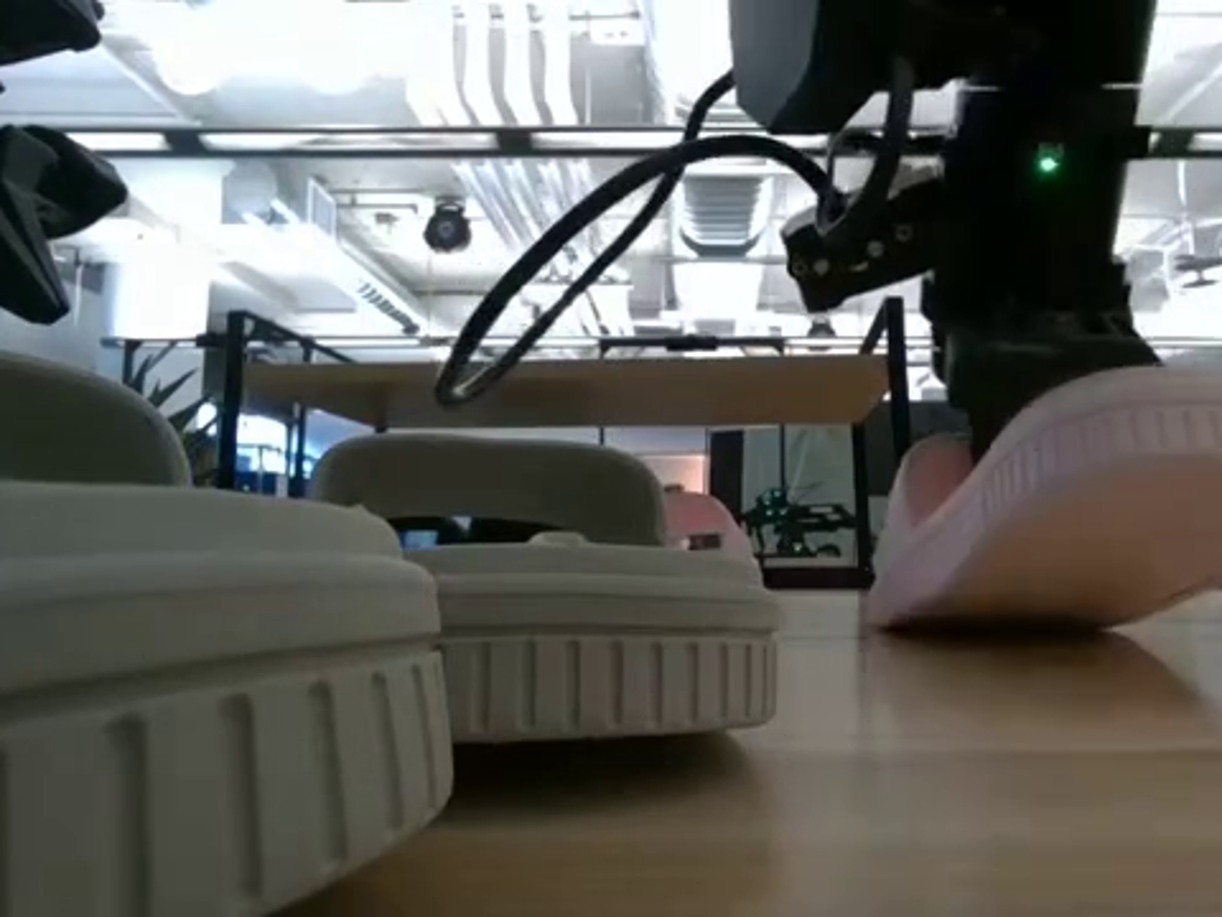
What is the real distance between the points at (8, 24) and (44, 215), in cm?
9.4
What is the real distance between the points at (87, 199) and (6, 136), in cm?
8.1
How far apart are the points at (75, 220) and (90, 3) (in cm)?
9.9
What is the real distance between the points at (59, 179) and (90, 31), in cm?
9.0
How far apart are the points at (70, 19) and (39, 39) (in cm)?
1.6
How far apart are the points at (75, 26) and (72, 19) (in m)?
0.005
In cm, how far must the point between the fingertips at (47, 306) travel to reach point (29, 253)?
1.9
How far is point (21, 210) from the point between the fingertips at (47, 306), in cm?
4.2
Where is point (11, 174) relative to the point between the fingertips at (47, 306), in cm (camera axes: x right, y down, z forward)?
-2.3, -5.2, 1.2
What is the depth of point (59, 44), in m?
0.32
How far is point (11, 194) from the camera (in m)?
0.30
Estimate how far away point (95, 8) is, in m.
0.33
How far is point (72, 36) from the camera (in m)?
0.32
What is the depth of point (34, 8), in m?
0.30
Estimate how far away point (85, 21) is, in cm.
31.2
